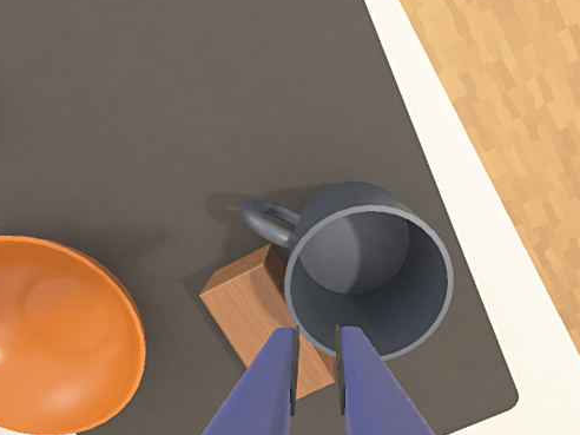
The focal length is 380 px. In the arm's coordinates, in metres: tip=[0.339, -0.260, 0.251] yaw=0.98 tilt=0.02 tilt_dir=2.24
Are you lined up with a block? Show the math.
Block: pixel (261, 310)
Spot straight below the gripper: (315, 209)
Error right in the picture: about -0.036 m
Error up in the picture: about -0.059 m
Picture right, in the arm's axes = (cos(yaw), sin(yaw)) = (cos(0.98), sin(0.98)) = (0.557, 0.830)
Picture up, in the arm's axes = (-sin(yaw), cos(yaw)) = (-0.830, 0.557)
Move = error right * picture right + error up * picture up = -0.036 * (0.557, 0.830) + (-0.059) * (-0.830, 0.557) = (0.029, -0.063) m
New position = tip + move = (0.339, -0.260) + (0.029, -0.063) = (0.368, -0.323) m
Distance to move = sqrt(0.029^2 + (-0.063)^2) = 0.069 m
Lined up (within 0.02 m)? 0.069 >= 0.02, so no
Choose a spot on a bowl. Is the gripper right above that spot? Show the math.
Bowl: pixel (39, 336)
Spot straight below the gripper: (315, 209)
Error right in the picture: about -0.217 m
Error up in the picture: about -0.101 m
Picture right, in the arm's axes = (cos(yaw), sin(yaw)) = (cos(0.98), sin(0.98)) = (0.557, 0.830)
Picture up, in the arm's axes = (-sin(yaw), cos(yaw)) = (-0.830, 0.557)
Move = error right * picture right + error up * picture up = -0.217 * (0.557, 0.830) + (-0.101) * (-0.830, 0.557) = (-0.037, -0.236) m
New position = tip + move = (0.339, -0.260) + (-0.037, -0.236) = (0.302, -0.496) m
Distance to move = sqrt((-0.037)^2 + (-0.236)^2) = 0.239 m
Lined up (within 0.02 m)? 0.239 >= 0.02, so no
